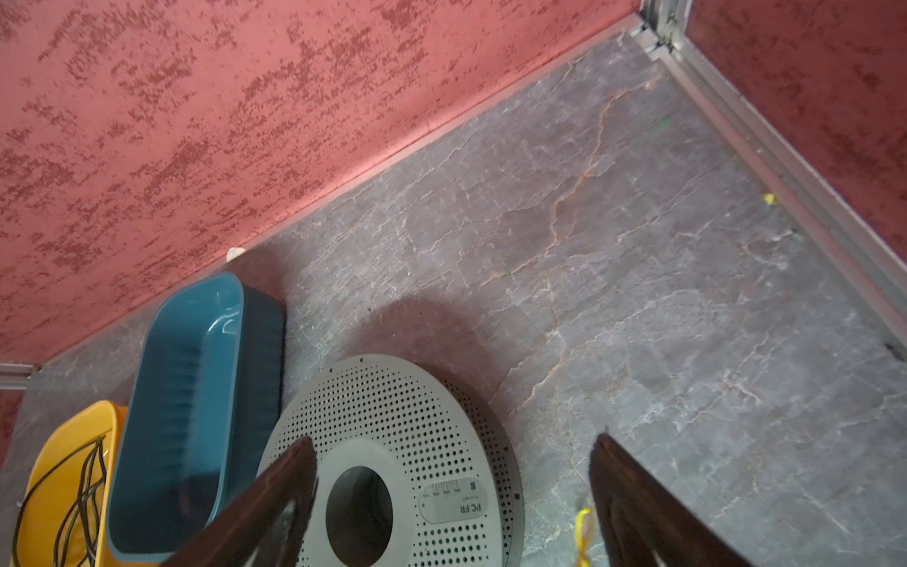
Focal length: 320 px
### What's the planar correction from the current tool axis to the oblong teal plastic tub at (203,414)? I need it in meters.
0.298 to the left and 0.232 down

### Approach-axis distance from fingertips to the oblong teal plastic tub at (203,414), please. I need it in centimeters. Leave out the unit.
22.0

